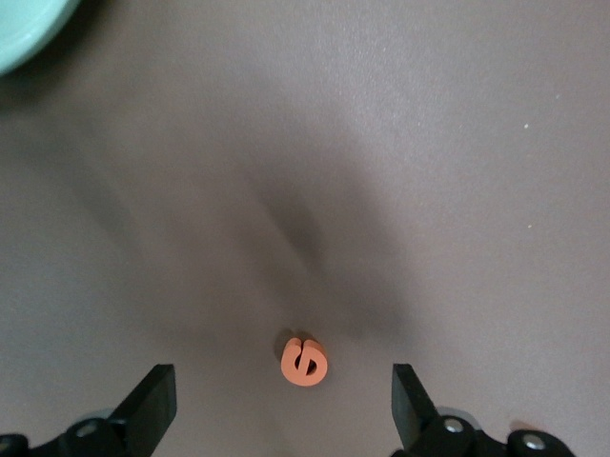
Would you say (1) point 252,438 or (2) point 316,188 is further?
(1) point 252,438

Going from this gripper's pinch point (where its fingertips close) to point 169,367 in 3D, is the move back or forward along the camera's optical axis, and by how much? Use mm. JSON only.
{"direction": "back", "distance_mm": 19}

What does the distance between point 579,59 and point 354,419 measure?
0.702 ft

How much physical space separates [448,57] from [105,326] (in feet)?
0.744

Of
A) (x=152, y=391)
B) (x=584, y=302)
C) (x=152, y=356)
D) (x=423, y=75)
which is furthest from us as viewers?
(x=152, y=356)

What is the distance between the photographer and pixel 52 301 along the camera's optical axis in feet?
0.681

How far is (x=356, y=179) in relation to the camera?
18.0 cm

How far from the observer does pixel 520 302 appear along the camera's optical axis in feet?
0.625

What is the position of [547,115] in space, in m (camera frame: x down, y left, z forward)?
(-0.054, -0.110, 0.168)

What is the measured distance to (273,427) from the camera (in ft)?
0.719

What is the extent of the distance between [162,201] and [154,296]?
0.177ft

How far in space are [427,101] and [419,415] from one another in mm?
132

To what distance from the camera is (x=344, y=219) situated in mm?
186

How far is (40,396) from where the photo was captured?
225 mm

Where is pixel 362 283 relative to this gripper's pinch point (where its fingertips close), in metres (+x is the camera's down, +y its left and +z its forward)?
(-0.036, -0.039, 0.029)

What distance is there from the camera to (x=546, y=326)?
0.193 metres

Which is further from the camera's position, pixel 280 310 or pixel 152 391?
pixel 280 310

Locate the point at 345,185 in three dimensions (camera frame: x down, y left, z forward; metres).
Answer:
(-0.023, -0.018, 0.181)

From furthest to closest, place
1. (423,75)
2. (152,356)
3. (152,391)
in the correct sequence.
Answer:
(152,356) > (423,75) > (152,391)

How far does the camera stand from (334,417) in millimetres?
214

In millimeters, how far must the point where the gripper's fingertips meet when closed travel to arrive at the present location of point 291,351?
36

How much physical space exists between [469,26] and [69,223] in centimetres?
21.9

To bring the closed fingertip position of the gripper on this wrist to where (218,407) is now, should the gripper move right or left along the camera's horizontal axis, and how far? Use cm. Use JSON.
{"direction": "left", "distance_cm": 4.3}

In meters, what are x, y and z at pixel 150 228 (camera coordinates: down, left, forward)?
(-0.002, 0.083, 0.193)

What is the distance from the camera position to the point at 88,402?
0.733 feet

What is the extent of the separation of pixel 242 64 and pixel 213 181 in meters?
0.057
